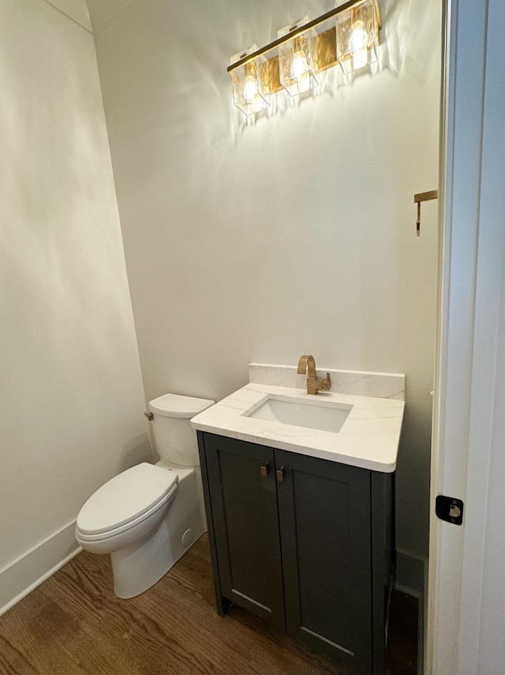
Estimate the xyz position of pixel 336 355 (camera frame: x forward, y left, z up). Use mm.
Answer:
(1430, -380, -80)

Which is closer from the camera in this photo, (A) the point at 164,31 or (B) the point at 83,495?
(A) the point at 164,31

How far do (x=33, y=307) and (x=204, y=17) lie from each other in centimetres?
159

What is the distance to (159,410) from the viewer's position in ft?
5.84

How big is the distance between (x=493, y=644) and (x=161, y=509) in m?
1.25

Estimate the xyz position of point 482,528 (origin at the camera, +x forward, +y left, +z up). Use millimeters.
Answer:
(599, -433, -360)

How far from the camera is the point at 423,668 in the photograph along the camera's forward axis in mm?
1175

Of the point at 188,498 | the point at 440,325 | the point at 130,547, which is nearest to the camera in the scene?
the point at 440,325

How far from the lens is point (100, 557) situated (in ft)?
5.88

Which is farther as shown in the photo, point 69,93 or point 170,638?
point 69,93

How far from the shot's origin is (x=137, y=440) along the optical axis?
7.10 ft

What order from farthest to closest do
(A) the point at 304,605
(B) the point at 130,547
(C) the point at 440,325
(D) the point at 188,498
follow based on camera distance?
(D) the point at 188,498 > (B) the point at 130,547 > (A) the point at 304,605 > (C) the point at 440,325

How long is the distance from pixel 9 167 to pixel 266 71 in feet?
4.12

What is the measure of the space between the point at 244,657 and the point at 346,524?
77 cm

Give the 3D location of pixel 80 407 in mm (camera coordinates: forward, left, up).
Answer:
(1843, 994, -407)

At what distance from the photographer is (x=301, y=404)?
1.43 m

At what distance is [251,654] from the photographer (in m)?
1.24

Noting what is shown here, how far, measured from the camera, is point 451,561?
642 millimetres

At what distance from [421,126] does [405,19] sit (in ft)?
1.15

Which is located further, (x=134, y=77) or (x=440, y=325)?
(x=134, y=77)

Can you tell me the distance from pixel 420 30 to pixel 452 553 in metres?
1.53

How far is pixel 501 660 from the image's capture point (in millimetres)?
640

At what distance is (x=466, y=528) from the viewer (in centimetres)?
61
